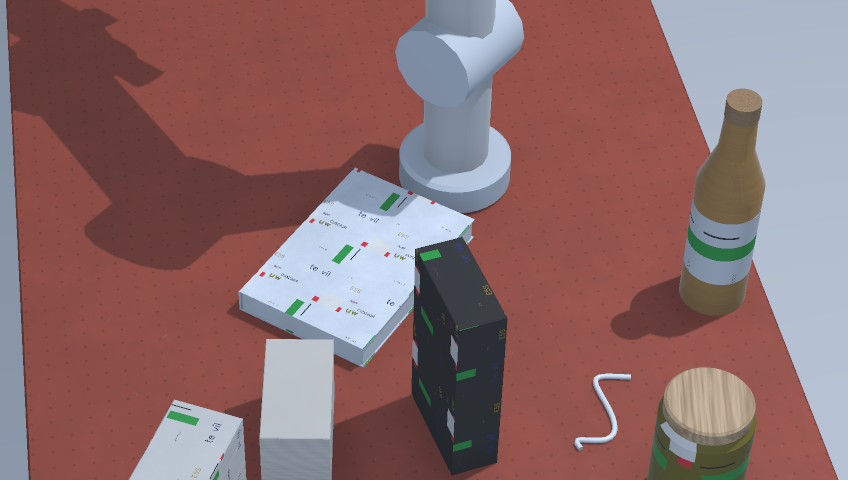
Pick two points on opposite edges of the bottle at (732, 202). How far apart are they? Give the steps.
Actual size ≈ 5.9 cm
Edge pixels: (693, 196), (761, 207)
Apparent size = sqrt((761 - 693)^2 + (207 - 196)^2) = 69 px
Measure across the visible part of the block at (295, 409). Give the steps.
Actual size ≈ 5.9 cm
Edge pixels: (261, 409), (333, 409)
Apparent size = 333 - 261 = 72 px
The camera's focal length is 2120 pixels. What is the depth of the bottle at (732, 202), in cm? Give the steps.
Distance from the camera = focal length * actual size / apparent size = 2120 * 5.9 / 69 = 181.3 cm
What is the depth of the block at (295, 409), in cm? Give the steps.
Distance from the camera = focal length * actual size / apparent size = 2120 * 5.9 / 72 = 173.7 cm
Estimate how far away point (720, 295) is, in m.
1.889
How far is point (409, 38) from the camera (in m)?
1.881
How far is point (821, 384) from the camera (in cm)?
279.4
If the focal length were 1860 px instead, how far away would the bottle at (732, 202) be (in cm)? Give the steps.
Distance from the camera = focal length * actual size / apparent size = 1860 * 5.9 / 69 = 159.0 cm
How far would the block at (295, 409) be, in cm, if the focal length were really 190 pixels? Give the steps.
Distance from the camera = focal length * actual size / apparent size = 190 * 5.9 / 72 = 15.6 cm
